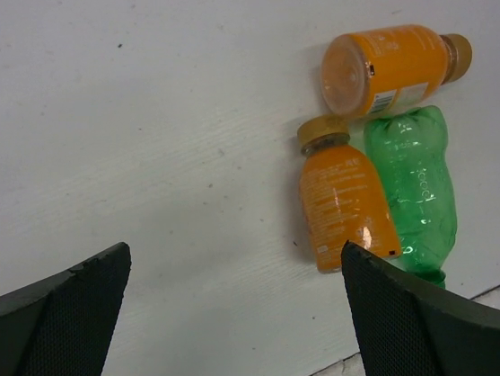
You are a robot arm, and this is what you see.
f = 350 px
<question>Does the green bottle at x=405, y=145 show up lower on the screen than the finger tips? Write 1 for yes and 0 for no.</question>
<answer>0.</answer>
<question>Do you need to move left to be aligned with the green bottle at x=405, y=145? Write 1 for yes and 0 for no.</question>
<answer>0</answer>
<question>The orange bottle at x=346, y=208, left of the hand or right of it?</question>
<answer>For the orange bottle at x=346, y=208, it's right.</answer>
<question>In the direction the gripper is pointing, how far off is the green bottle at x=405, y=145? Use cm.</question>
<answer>I'd say 12.9 cm.</answer>
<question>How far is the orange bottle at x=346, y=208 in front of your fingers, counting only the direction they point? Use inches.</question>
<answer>Looks like 3.3 in.</answer>
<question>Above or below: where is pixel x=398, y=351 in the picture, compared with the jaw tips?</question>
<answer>In the picture, pixel x=398, y=351 is below the jaw tips.</answer>
